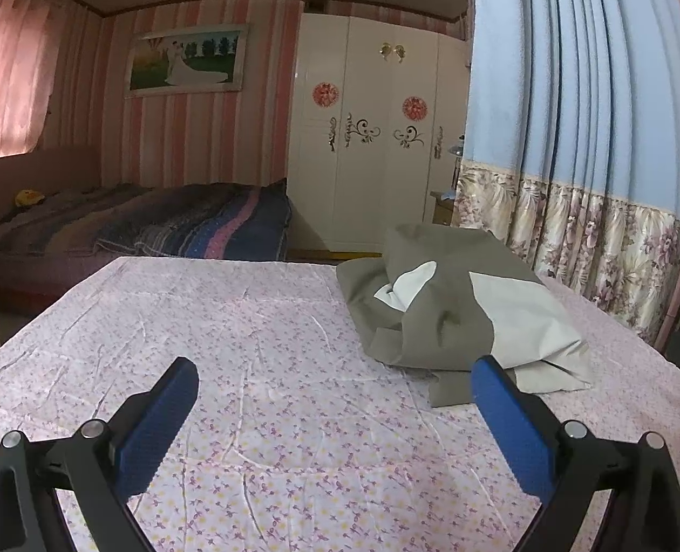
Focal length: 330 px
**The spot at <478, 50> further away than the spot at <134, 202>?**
nope

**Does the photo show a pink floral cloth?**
yep

